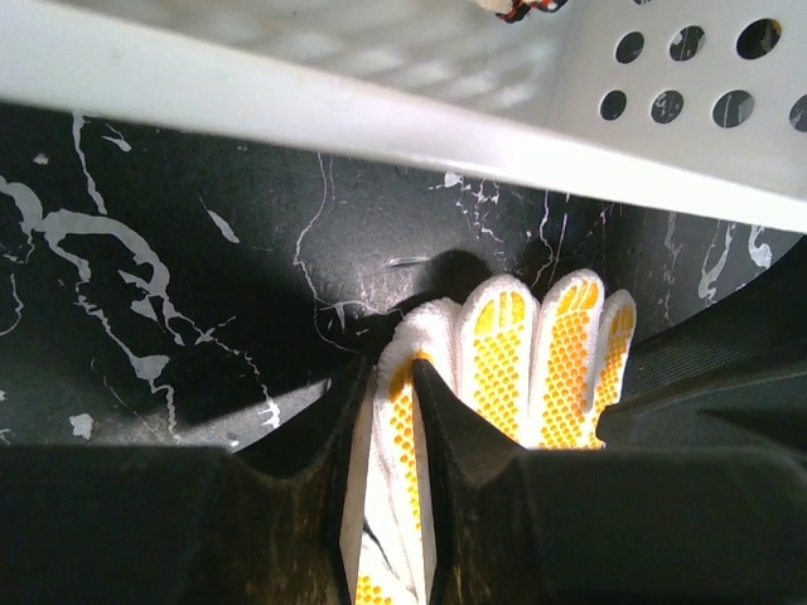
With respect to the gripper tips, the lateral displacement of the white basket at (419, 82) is 0.007 meters right.
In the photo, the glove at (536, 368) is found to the right of the gripper.
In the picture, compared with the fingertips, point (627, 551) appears lower.
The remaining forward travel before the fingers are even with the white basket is 0.044 meters.
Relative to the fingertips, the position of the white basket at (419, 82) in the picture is higher.
